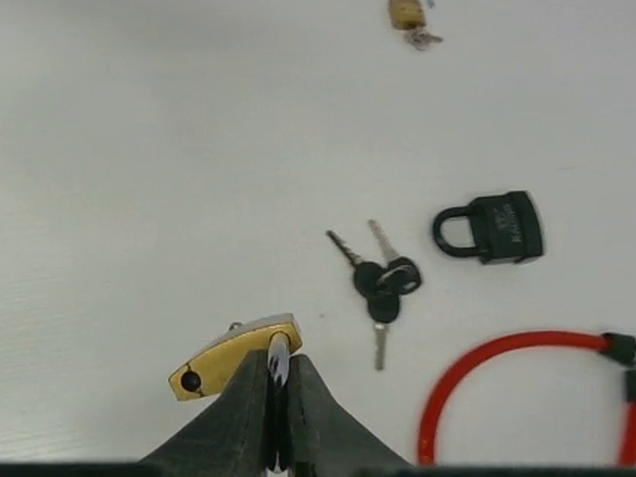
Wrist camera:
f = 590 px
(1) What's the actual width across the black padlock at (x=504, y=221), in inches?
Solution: 2.1
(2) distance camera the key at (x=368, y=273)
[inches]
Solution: 16.7
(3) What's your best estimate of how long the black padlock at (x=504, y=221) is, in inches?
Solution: 3.3
